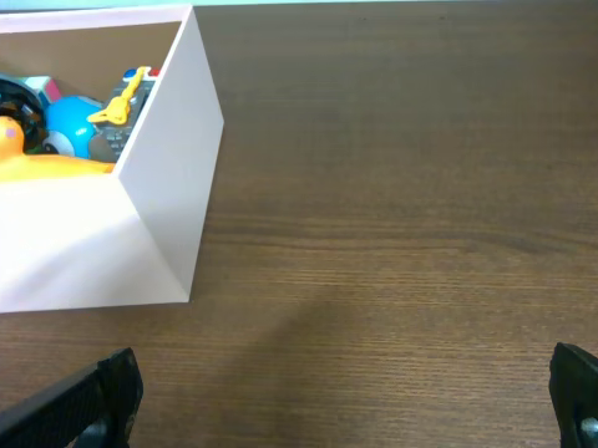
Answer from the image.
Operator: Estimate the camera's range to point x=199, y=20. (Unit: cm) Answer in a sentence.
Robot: The distance from the camera to point x=199, y=20 is 53.8 centimeters.
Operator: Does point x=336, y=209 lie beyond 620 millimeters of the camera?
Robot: Nope
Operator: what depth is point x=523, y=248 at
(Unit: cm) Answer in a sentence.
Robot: The estimated depth of point x=523, y=248 from the camera is 25.7 centimeters.
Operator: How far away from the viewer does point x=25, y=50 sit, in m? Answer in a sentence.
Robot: Seen from the camera, point x=25, y=50 lies at a depth of 0.323 meters.
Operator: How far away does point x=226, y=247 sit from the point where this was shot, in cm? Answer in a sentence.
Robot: From where the picture was taken, point x=226, y=247 is about 28.2 centimeters away.
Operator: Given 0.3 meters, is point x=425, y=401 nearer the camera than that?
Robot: Yep
